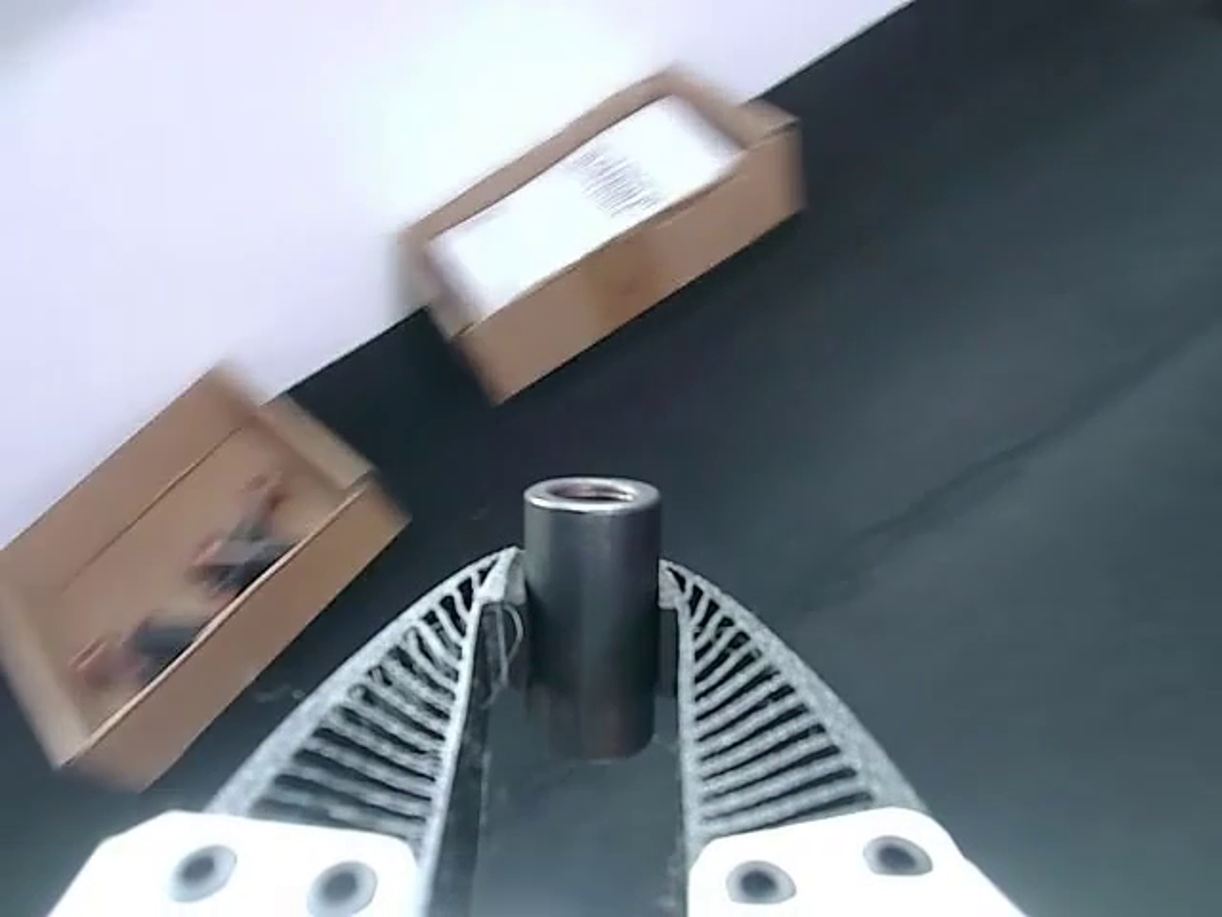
the sleeve maximum length = 4 cm
breadth of the sleeve = 2 cm
the sleeve z-depth = 12 cm
